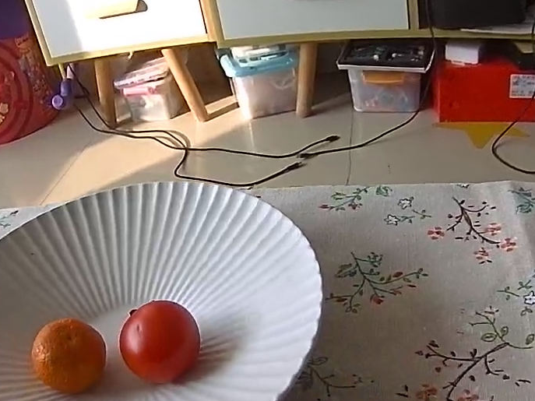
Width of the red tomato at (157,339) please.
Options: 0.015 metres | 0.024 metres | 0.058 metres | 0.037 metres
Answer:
0.037 metres
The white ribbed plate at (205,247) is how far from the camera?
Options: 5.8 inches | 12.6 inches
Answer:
12.6 inches
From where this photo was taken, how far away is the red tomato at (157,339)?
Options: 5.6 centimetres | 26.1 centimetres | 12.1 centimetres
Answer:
26.1 centimetres
